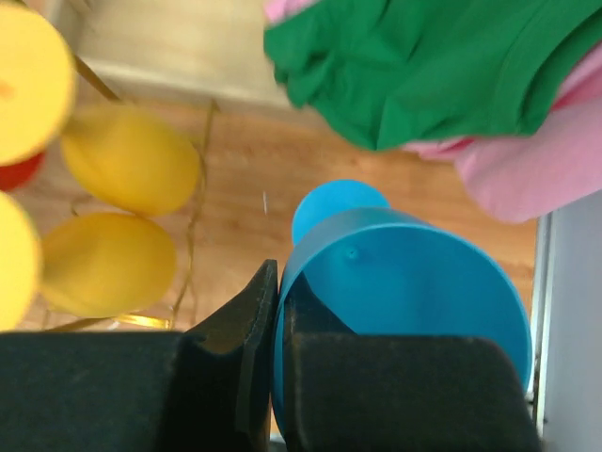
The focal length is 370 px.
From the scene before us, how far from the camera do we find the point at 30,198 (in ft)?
1.617

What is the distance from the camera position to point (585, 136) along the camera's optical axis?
0.776ft

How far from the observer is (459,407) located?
0.030 meters

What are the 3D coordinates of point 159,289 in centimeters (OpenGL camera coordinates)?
(-11.2, -5.3, -29.4)

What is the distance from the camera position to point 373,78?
1.430 ft

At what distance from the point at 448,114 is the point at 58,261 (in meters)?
0.334

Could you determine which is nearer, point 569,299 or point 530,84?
point 530,84

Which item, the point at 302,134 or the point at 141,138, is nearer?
the point at 141,138

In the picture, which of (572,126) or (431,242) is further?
(572,126)

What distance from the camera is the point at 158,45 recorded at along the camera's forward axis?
20.21 inches

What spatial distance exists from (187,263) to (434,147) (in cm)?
33.7

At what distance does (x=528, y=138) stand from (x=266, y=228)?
31.5 centimetres

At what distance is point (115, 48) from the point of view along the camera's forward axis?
51.2 cm

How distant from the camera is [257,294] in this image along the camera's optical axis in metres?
0.106

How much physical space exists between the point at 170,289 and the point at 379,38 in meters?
0.417

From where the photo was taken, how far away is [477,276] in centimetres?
12.7

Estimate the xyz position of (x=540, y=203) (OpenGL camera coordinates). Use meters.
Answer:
(0.193, 0.016, -0.289)
